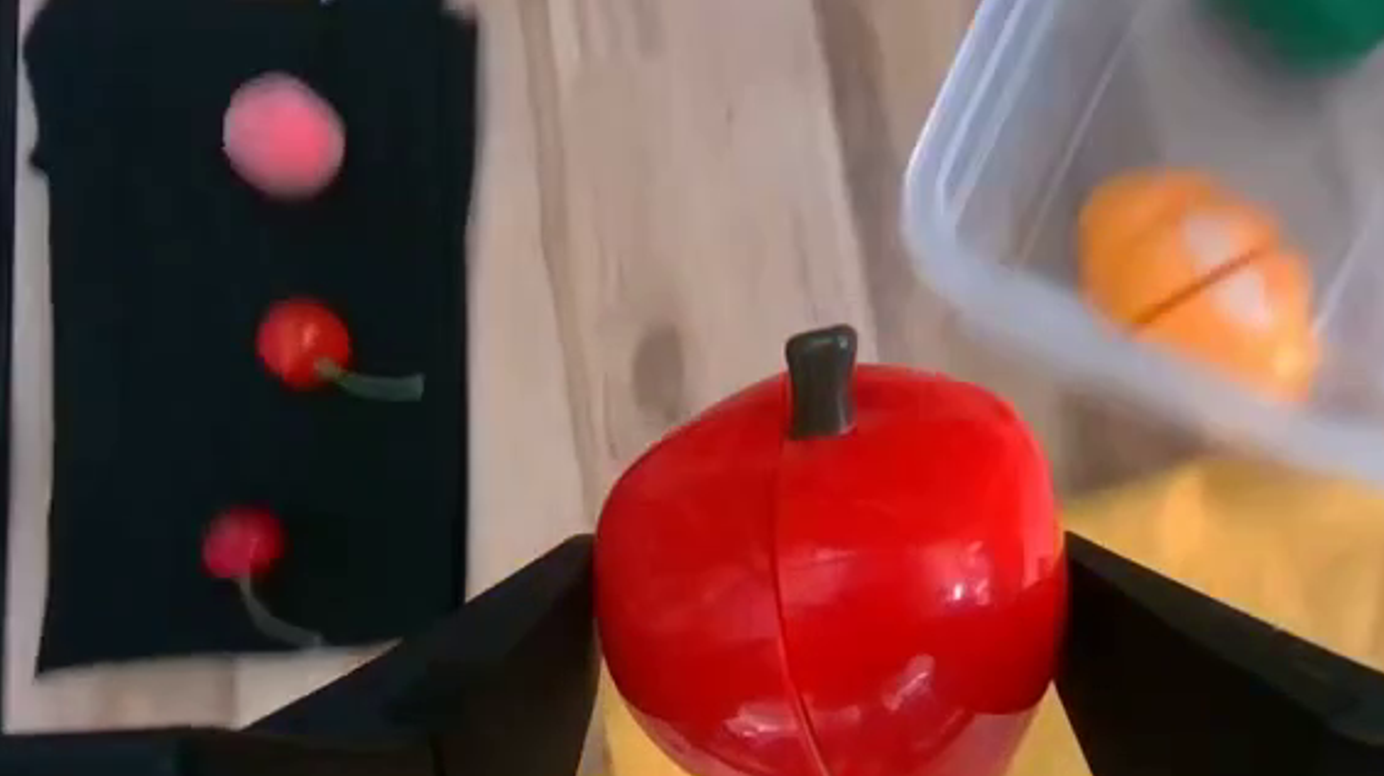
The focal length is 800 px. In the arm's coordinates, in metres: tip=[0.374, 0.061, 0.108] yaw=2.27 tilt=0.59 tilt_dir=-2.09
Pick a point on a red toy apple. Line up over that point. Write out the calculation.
Red toy apple: at (826, 615)
Where the gripper would land: (832, 567)
Gap right in the image ≈ 0.004 m
Gap up in the image ≈ -0.006 m
Image right, in the arm's axes = (cos(yaw), sin(yaw)) = (cos(2.27), sin(2.27)) = (-0.644, 0.765)
Image up, in the arm's axes = (-sin(yaw), cos(yaw)) = (-0.765, -0.644)
Move = gap right × image right + gap up × image up = 0.004 × (-0.644, 0.765) + (-0.006) × (-0.765, -0.644) = (0.002, 0.007) m
New position = tip + move = (0.374, 0.061) + (0.002, 0.007) = (0.376, 0.068) m
Distance to move = √(0.002² + 0.007²) = 0.007 m
Lined up before the move (within 0.02 m)? 0.007 < 0.02, so yes
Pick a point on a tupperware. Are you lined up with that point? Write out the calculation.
Tupperware: at (1230, 236)
Where the gripper would land: (832, 567)
Gap right in the image ≈ 0.083 m
Gap up in the image ≈ 0.077 m
Image right, in the arm's axes = (cos(yaw), sin(yaw)) = (cos(2.27), sin(2.27)) = (-0.644, 0.765)
Image up, in the arm's axes = (-sin(yaw), cos(yaw)) = (-0.765, -0.644)
Move = gap right × image right + gap up × image up = 0.083 × (-0.644, 0.765) + 0.077 × (-0.765, -0.644) = (-0.112, 0.014) m
New position = tip + move = (0.374, 0.061) + (-0.112, 0.014) = (0.262, 0.075) m
Distance to move = √((-0.112)² + 0.014²) = 0.113 m
Lined up (within 0.02 m)? 0.113 ≥ 0.02, so no
